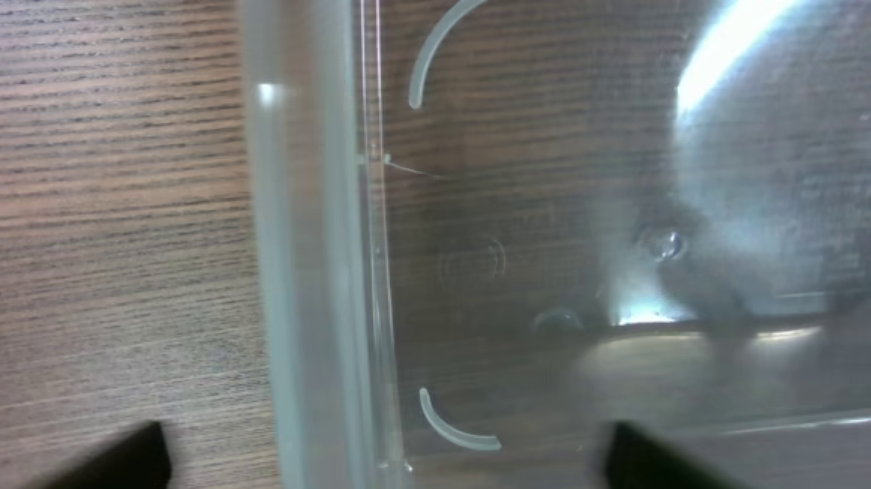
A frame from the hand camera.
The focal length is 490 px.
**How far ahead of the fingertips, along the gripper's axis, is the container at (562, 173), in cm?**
Roughly 6.4 cm.

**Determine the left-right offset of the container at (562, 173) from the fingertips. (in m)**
0.049 m right.

